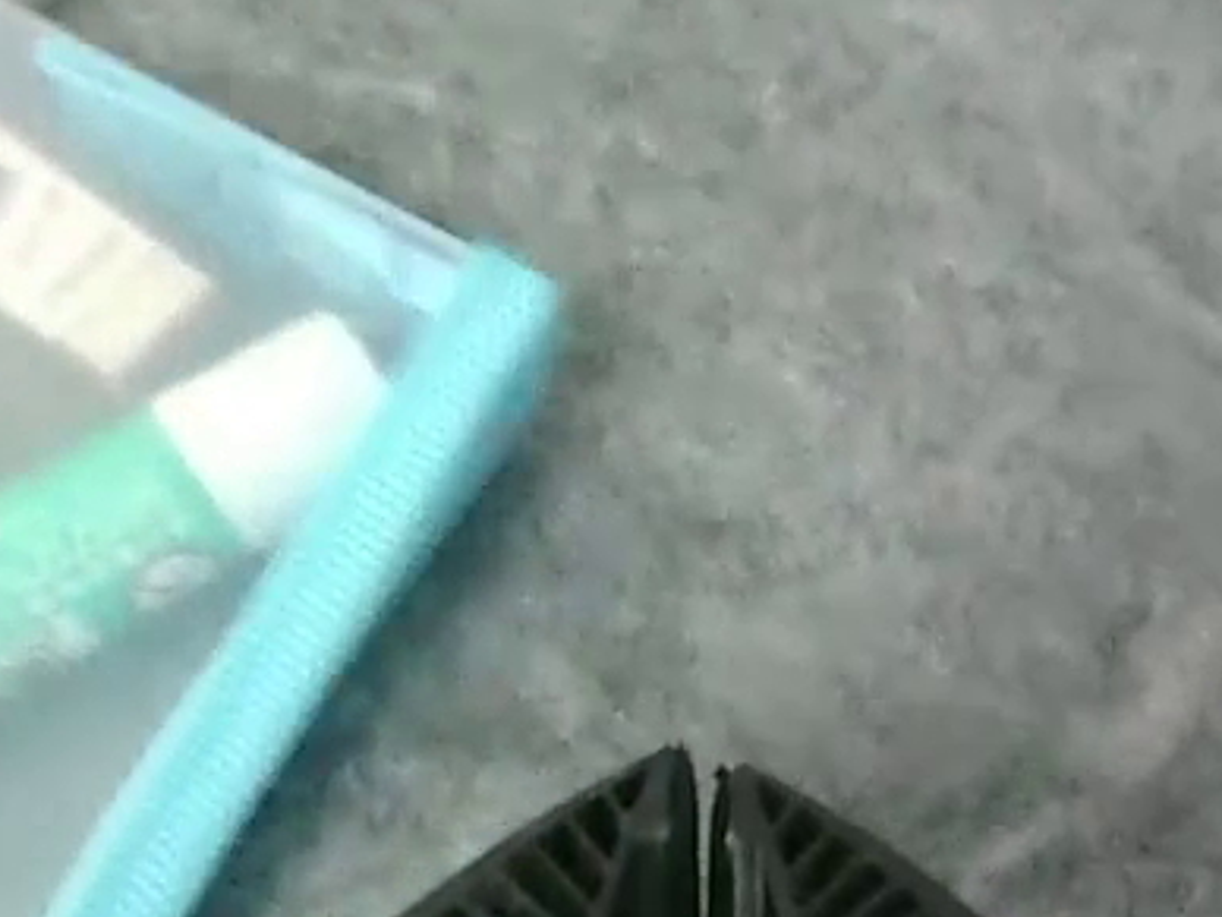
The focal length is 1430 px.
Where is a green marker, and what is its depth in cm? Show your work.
Location: (33, 575)
Edges: (9, 486), (103, 646)
Apparent size = sqrt((103 - 9)**2 + (646 - 486)**2) = 186 px
Physical size ~ 2.2 cm
Depth = focal length * physical size / apparent size = 1430 * 2.2 / 186 = 16.9 cm
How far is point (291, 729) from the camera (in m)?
0.15
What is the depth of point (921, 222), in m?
0.19
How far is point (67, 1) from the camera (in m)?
0.18
